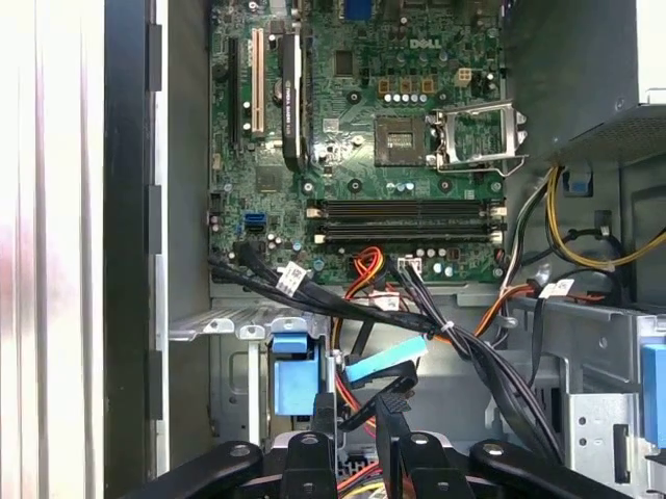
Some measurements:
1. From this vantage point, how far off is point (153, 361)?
~18.7 cm
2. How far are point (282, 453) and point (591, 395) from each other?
~16.3 cm
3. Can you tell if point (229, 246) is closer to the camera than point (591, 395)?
no
